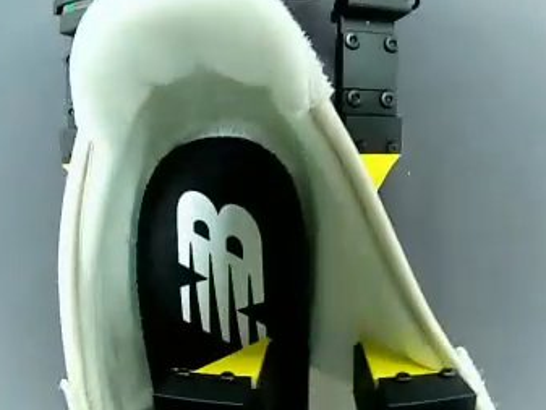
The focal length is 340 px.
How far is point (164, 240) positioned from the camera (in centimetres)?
11.4

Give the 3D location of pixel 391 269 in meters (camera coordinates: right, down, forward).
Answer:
(0.031, 0.017, 0.085)

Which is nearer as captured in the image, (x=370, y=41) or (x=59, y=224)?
(x=370, y=41)

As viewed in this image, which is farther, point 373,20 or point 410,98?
point 410,98

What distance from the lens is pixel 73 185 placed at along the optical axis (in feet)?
0.233

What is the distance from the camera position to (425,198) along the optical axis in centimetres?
15.8

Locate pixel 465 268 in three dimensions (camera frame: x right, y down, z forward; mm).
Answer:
(97, 32, 152)

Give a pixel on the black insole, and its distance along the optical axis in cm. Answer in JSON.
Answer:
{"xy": [214, 253], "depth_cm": 11.6}

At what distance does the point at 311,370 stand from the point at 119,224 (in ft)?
0.272

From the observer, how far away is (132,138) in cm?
8.7

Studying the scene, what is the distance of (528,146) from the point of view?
6.44 inches

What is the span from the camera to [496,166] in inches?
6.34

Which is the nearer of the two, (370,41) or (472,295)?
(370,41)

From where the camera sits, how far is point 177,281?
0.370 ft

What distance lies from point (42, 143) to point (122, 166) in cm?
11.9

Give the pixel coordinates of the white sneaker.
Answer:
[208, 26]

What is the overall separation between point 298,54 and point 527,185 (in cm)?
17.2

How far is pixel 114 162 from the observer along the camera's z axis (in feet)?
0.267

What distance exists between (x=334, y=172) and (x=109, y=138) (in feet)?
0.183
